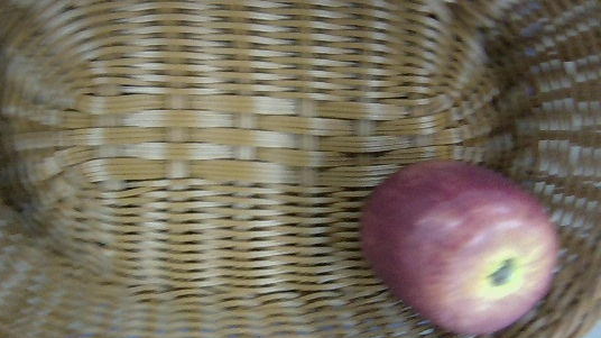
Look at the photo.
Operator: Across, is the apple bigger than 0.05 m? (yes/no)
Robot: Yes.
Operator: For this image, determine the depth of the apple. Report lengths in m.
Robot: 0.219 m.
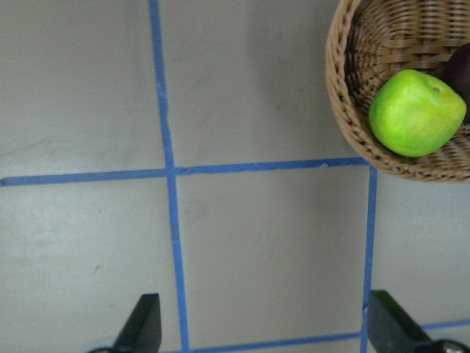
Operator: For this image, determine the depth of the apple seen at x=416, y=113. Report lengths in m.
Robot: 0.317 m.
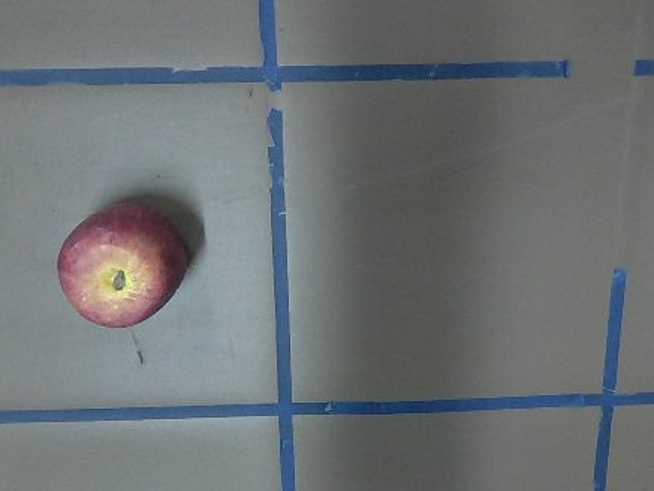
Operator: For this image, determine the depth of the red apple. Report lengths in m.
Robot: 0.411 m.
